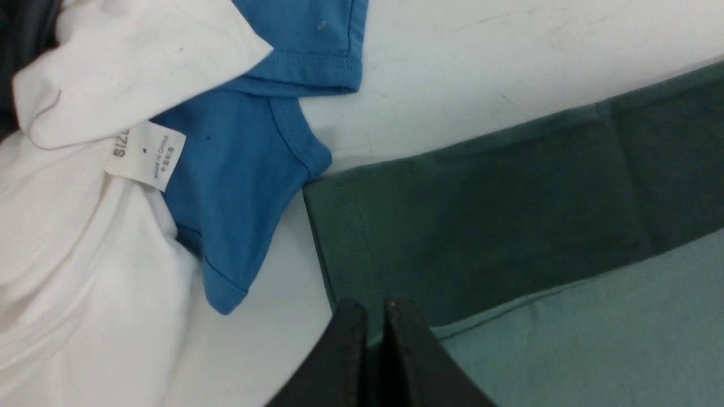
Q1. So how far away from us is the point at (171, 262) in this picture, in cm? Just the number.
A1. 20.5

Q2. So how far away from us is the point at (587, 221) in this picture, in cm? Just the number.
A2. 22.4

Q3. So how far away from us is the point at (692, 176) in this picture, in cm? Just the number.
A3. 21.9

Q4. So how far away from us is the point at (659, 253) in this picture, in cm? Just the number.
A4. 22.1

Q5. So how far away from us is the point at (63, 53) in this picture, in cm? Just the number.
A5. 16.8

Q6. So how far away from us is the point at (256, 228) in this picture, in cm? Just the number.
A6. 20.7

